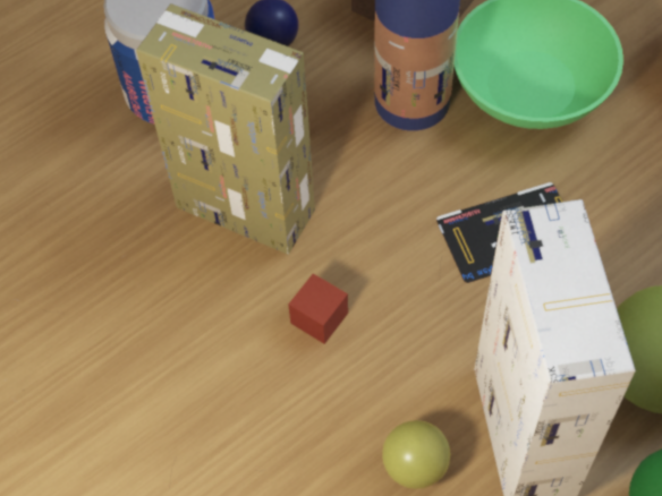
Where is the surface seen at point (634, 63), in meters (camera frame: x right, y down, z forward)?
(0.220, -0.134, 0.867)

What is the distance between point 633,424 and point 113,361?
32.6 cm

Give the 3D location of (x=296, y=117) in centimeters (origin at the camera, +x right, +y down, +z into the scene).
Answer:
(-2.0, -7.7, 69.9)

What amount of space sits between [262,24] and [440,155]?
0.159 metres

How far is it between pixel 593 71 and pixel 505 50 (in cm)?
6.6

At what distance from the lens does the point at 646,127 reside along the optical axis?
0.838 m

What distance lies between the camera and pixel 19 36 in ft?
2.944

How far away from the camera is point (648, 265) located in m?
0.782

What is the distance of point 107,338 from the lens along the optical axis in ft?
2.512

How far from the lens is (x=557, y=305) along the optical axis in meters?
0.558

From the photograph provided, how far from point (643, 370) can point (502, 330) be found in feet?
0.341

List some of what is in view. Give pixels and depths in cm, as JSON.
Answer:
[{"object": "box", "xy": [231, 125], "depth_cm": 68.9}]

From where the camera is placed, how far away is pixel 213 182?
0.759 metres

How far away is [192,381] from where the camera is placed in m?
0.748

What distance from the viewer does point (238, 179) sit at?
73.9 cm
